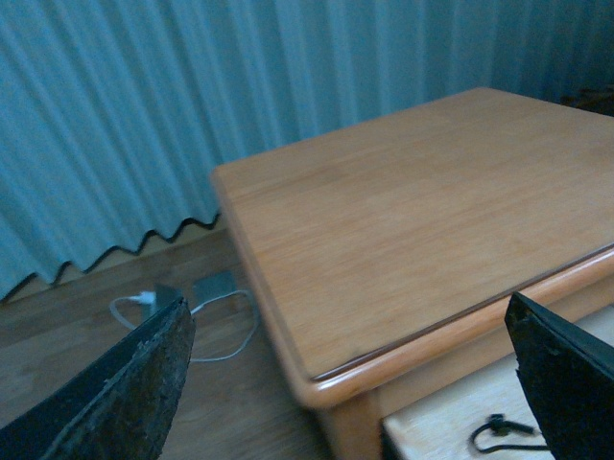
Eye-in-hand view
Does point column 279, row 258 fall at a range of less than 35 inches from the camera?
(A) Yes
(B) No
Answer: (A) Yes
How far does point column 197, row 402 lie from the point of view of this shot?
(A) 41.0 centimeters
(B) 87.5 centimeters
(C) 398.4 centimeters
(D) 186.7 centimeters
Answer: (B) 87.5 centimeters
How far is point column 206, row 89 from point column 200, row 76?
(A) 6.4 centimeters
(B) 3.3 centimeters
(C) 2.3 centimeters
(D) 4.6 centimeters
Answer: (D) 4.6 centimeters
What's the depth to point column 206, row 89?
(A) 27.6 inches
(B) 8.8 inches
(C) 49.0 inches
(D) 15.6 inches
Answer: (C) 49.0 inches
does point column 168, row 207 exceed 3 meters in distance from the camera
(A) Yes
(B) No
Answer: (B) No
